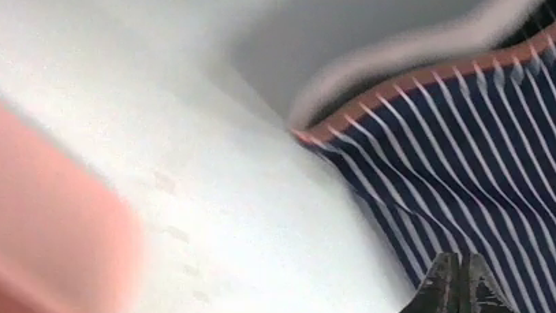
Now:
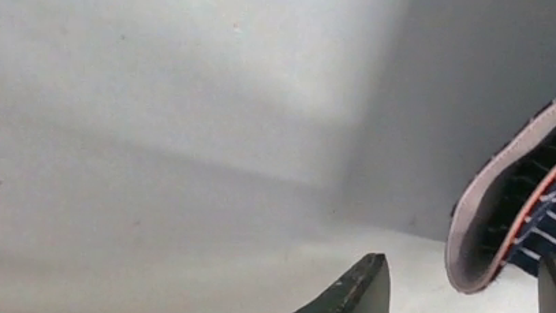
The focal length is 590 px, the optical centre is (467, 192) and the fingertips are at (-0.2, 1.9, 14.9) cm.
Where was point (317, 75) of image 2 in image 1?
out of view
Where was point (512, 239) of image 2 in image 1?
[333, 127]
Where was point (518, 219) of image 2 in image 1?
[340, 110]
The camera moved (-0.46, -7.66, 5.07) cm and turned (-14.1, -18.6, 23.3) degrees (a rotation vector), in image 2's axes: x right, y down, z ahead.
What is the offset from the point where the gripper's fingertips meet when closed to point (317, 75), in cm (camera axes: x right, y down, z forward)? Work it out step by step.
Match in image 1: out of view, so can't triangulate
Depth ≈ 14.1 cm
Right of the camera = (x − centre x) × depth ÷ focal length = (317 − 467) × 14.1 ÷ 590 = -3.6 cm
Down from the camera = (y − centre y) × depth ÷ focal length = (75 − 192) × 14.1 ÷ 590 = -2.8 cm
Offset = (right, down, depth) − fingertips = (-3.6, -2.8, 14.1) − (-0.2, 1.9, 14.9) = (-3.4, -4.7, -0.8) cm
Would the fingertips close on that exact spot? no
